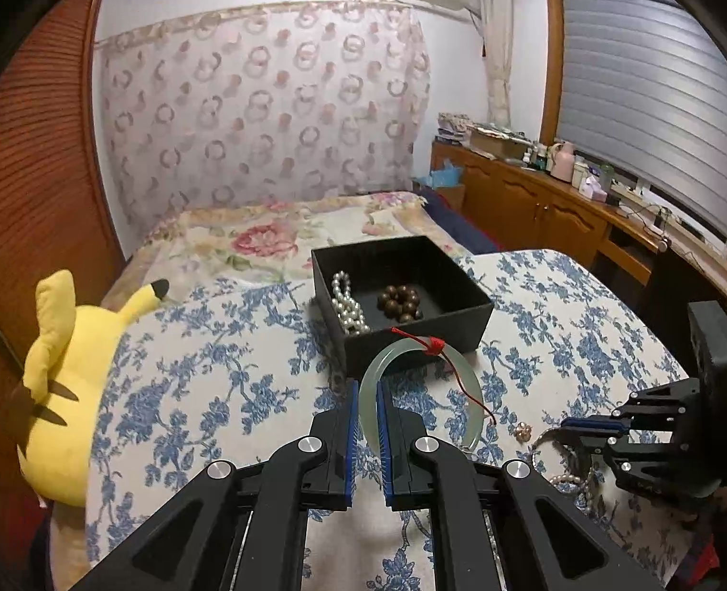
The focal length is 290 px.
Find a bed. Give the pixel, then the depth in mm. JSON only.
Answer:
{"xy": [272, 228], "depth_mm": 1146}

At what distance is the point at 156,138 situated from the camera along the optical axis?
1378 millimetres

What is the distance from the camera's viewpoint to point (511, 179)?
4.809ft

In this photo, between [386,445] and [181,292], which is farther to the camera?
[181,292]

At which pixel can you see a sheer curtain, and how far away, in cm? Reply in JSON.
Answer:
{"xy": [258, 109], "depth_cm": 156.0}

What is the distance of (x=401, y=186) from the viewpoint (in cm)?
219.3

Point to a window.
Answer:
(655,99)

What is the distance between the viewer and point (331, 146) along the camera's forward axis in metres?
1.887

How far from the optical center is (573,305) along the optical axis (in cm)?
32.3

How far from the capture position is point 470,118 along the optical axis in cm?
199.3

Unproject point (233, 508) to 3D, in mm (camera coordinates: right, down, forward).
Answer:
(-34, 54, 56)

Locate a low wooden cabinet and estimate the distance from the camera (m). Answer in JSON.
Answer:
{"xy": [536, 199], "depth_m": 1.337}

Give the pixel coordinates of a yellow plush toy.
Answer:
(67,371)

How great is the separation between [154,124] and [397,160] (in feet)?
5.847

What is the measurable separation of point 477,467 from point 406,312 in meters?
0.212

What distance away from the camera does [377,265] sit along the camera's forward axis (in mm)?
319

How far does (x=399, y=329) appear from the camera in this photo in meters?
0.202

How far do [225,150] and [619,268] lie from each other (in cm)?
238.9

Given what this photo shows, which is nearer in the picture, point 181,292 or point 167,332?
point 167,332

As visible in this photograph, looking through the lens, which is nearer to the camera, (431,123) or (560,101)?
(560,101)

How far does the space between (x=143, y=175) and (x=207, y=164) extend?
484 millimetres

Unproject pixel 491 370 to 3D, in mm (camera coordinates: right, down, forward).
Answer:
(115, 67, 241)
